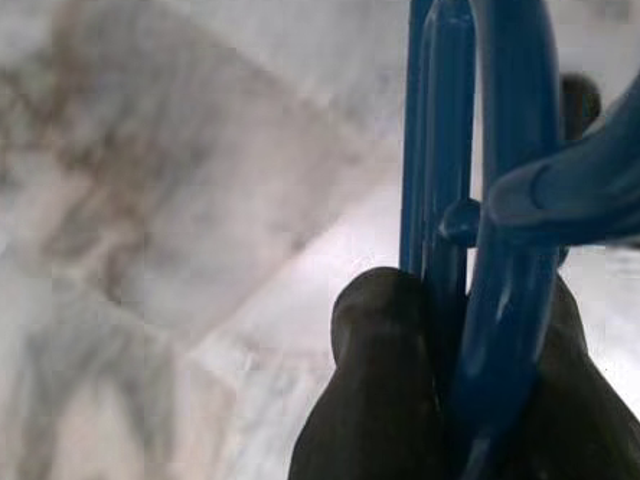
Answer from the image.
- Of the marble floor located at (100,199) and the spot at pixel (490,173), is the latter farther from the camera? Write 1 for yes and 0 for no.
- 0
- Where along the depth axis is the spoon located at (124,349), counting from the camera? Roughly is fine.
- Not in this picture.
